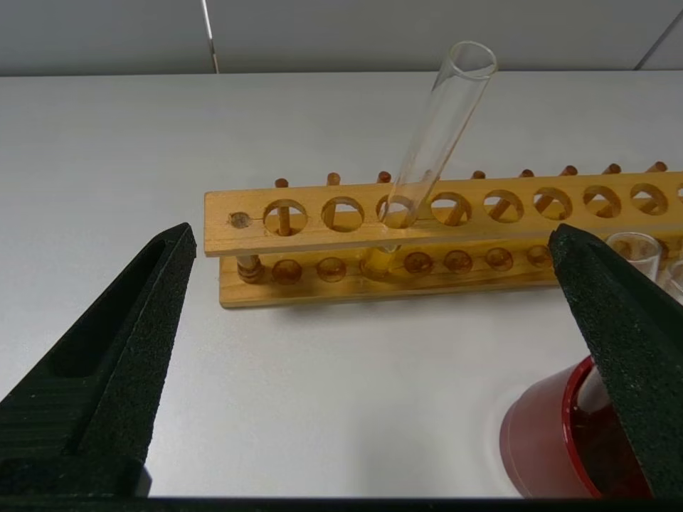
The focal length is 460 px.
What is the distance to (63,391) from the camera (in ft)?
0.234

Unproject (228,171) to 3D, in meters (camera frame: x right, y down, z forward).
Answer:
(-0.088, -0.066, 0.356)

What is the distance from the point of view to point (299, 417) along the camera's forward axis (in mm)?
278

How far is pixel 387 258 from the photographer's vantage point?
0.935ft

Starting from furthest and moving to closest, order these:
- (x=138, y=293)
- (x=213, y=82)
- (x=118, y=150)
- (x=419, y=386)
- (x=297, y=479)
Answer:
1. (x=213, y=82)
2. (x=118, y=150)
3. (x=419, y=386)
4. (x=297, y=479)
5. (x=138, y=293)

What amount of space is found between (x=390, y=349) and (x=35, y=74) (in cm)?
38.4

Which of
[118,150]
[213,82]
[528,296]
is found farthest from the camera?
[213,82]

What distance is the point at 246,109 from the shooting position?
0.386 meters

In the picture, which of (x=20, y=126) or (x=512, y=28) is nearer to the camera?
(x=20, y=126)

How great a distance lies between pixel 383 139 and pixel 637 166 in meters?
0.219

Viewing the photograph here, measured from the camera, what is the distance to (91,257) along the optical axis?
31.4 centimetres

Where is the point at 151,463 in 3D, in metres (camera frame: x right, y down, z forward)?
(-0.108, 0.118, 0.259)

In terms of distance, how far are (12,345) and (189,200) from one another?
0.147 meters

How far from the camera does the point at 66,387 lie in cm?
7.2

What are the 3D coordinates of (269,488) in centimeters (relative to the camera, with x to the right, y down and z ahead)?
(-4.0, 13.2, 25.9)

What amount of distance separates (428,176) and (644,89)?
1.194ft

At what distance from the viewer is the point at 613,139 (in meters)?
0.405

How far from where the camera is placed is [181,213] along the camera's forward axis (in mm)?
335

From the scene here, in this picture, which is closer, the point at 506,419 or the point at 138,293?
the point at 138,293

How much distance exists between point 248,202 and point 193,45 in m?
0.225

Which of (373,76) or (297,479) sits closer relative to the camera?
(297,479)

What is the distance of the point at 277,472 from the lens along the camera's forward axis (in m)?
0.263

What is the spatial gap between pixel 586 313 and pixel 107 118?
0.384 m
